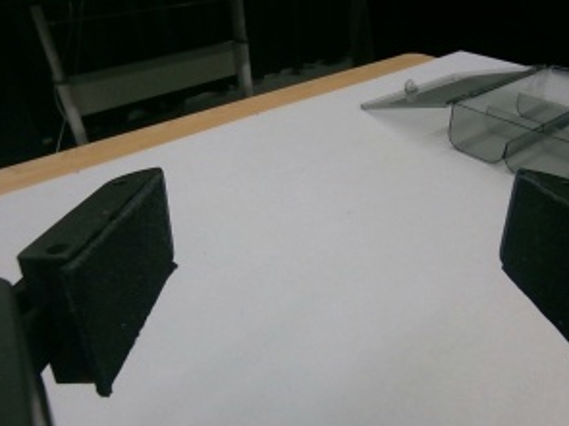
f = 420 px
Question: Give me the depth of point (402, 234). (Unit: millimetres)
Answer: I'd say 305 millimetres.

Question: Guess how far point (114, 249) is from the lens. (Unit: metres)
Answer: Maybe 0.079 metres.

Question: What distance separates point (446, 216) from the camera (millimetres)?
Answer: Approximately 320 millimetres.

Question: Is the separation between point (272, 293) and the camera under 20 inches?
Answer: Yep

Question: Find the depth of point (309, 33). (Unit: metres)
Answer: Its depth is about 2.593 metres.

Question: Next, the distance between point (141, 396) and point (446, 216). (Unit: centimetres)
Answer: ~24.2 centimetres

